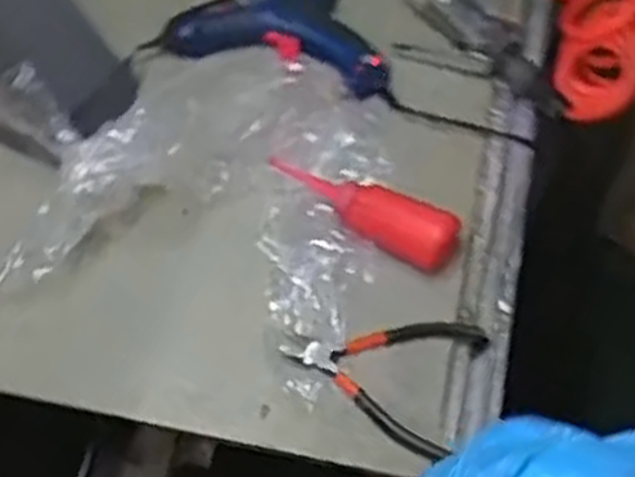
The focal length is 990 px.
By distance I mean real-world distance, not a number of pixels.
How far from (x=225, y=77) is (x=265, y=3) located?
0.173 metres

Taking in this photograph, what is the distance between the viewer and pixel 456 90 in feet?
3.178

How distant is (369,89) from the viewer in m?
0.968

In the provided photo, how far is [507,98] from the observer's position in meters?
0.977

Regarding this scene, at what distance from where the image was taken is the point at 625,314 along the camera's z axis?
1.671 metres

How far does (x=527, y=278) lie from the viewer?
5.496 ft

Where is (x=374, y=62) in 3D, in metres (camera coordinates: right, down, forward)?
(0.053, -0.166, 0.962)

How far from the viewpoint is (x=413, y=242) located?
0.812 meters

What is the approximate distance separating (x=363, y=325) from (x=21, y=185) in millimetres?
354

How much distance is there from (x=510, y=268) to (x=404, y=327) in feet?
0.377

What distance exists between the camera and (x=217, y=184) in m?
0.879

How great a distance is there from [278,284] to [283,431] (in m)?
0.136

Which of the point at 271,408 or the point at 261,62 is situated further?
the point at 261,62

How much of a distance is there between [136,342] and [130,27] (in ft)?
1.870

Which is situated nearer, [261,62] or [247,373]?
[247,373]

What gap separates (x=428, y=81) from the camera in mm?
974

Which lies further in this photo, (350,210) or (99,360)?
(350,210)

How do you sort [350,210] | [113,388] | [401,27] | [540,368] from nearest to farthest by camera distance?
1. [113,388]
2. [350,210]
3. [401,27]
4. [540,368]

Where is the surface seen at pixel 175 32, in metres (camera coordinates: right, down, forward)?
(-0.137, -0.198, 0.961)

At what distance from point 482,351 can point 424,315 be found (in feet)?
0.207

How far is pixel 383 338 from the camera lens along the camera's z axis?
782mm

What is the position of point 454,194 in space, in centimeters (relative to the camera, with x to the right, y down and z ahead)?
(12.2, -3.8, 91.1)

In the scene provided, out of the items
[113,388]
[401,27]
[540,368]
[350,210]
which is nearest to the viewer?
[113,388]
